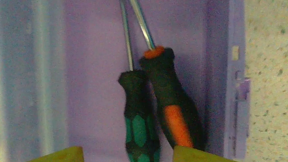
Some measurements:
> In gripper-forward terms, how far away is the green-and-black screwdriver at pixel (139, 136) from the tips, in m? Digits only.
0.057
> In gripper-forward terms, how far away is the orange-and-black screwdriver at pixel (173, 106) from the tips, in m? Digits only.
0.052
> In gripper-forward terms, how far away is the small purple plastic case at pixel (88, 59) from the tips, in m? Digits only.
0.121
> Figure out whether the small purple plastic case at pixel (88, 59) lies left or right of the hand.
left
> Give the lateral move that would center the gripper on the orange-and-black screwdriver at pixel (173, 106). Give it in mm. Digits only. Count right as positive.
32
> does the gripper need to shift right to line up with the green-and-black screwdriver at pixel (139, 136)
Yes
